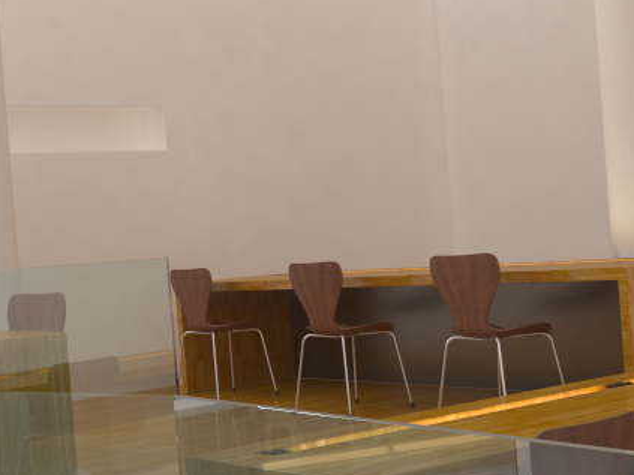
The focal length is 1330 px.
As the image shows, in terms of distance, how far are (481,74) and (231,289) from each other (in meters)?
2.89

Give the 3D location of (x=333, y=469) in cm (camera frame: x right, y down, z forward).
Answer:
(4, 52, 295)

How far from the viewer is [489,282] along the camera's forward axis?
506 cm

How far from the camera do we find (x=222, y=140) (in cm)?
812

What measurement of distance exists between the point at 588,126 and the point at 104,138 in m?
2.94

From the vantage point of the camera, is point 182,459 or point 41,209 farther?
point 41,209

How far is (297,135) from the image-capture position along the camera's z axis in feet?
27.8

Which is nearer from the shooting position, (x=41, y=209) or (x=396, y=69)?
(x=41, y=209)

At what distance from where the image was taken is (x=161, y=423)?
3.57m

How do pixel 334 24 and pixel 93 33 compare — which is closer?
pixel 93 33

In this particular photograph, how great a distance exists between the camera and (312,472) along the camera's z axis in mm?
3025

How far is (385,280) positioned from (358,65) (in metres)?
3.20

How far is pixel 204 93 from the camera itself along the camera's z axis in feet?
26.4

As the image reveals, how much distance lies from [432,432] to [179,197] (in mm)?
5426

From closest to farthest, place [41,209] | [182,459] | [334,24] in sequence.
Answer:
[182,459] → [41,209] → [334,24]

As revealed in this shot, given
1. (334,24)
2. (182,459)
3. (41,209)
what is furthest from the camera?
(334,24)

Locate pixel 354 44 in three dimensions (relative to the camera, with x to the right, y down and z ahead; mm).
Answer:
(249, -1271, 8772)

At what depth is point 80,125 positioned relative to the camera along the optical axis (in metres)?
7.80

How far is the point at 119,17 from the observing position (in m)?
7.74

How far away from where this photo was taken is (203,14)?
8080 millimetres

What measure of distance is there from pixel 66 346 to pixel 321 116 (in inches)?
210

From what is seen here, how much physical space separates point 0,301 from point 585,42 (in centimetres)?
562

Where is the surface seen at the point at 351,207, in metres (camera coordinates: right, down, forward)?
(0.23, -0.20, 8.70)
